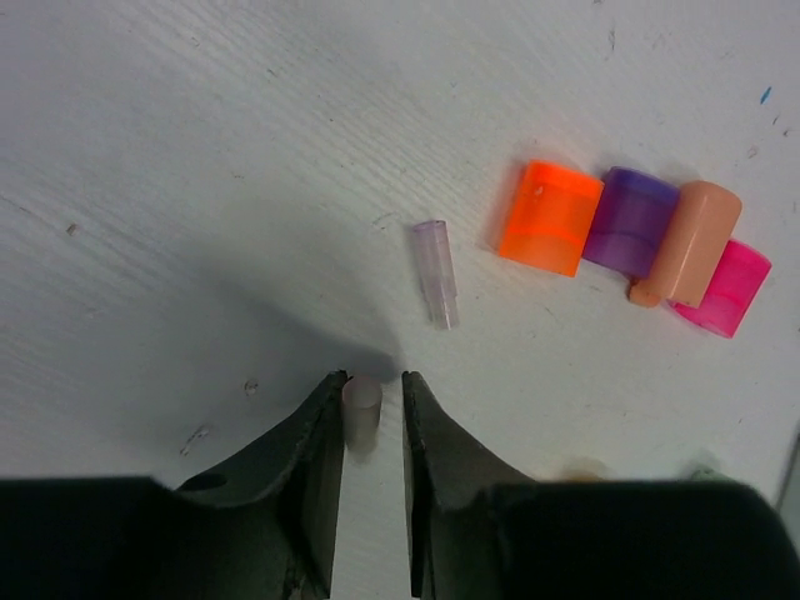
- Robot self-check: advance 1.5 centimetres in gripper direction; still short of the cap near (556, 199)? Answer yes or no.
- yes
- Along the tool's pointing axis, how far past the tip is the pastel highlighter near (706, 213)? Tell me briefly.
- About 4.4 centimetres along the axis.
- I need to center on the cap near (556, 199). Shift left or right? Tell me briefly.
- From what I can see, right.
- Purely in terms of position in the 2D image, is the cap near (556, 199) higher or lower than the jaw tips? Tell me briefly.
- The cap near (556, 199) is higher in the 2D image.
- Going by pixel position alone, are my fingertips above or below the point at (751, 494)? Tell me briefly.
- The fingertips appear above the point at (751, 494) in the image.
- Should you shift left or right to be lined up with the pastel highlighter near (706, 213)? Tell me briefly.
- Easy: right.
